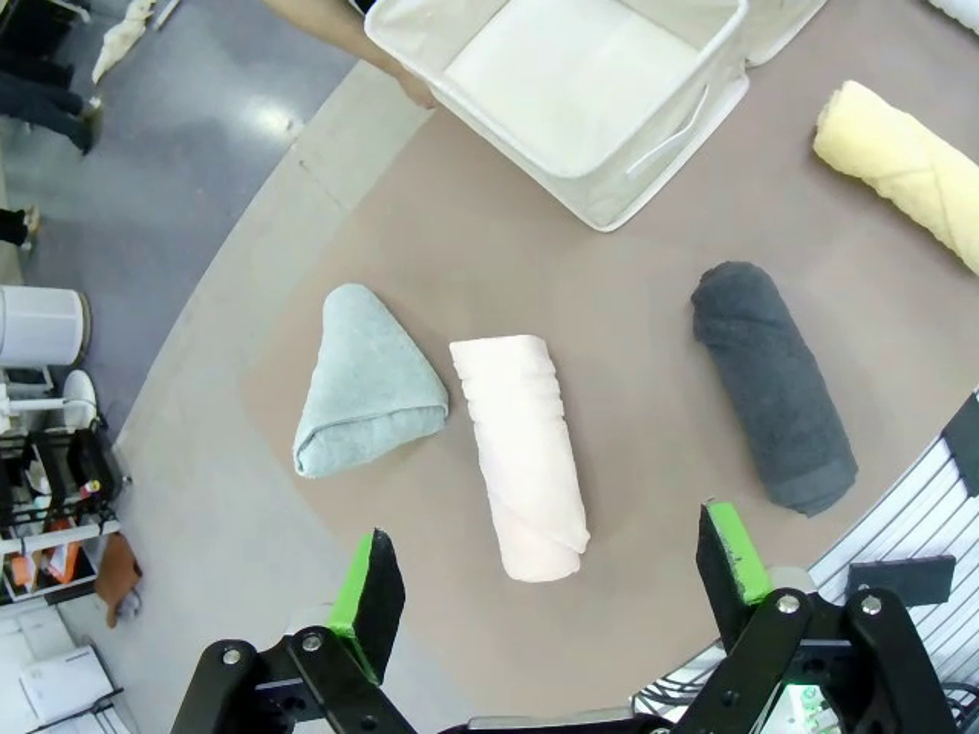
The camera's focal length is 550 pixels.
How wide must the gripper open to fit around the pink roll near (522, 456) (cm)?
8.1 centimetres

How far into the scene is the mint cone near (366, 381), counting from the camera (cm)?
46.1 centimetres

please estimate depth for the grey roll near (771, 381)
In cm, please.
38.3 centimetres

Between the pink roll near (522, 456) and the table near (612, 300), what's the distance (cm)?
16.6 centimetres

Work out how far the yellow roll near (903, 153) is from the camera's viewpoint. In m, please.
0.325 metres

